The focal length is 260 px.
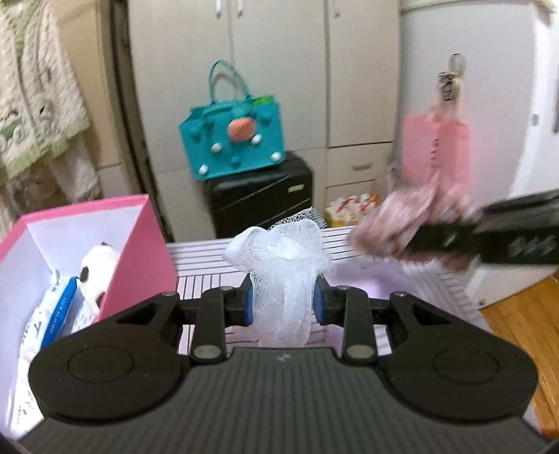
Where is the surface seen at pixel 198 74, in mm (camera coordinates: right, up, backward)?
(-273, 469, -743)

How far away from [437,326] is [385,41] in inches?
43.80

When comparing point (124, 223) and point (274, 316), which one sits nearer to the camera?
point (274, 316)

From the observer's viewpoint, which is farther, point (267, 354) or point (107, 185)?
point (107, 185)

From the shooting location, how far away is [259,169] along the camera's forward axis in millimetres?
802

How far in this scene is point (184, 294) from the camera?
258mm

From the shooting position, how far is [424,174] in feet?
2.663

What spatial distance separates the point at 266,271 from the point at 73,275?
0.291 metres

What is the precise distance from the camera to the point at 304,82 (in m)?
0.852

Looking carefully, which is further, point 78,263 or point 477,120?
point 477,120

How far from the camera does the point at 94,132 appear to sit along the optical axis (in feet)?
2.695

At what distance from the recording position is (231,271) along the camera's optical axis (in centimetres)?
28.8

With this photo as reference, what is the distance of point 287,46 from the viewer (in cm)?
76.5

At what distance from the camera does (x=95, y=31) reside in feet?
1.964

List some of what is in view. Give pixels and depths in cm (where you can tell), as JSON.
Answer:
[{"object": "pink paper bag", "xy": [437, 150], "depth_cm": 73.7}, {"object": "white mesh bath pouf", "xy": [280, 258]}, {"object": "black-and-white plush toy", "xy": [98, 269], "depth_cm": 19.1}, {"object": "teal bag", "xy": [234, 140], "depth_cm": 69.9}, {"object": "blue-edged packet", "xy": [59, 307]}, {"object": "black suitcase", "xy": [262, 199], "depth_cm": 80.4}]

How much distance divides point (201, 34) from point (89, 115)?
55.1cm

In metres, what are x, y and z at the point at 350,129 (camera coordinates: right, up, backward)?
(0.283, 0.355, -0.998)

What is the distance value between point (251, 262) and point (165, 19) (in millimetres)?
884
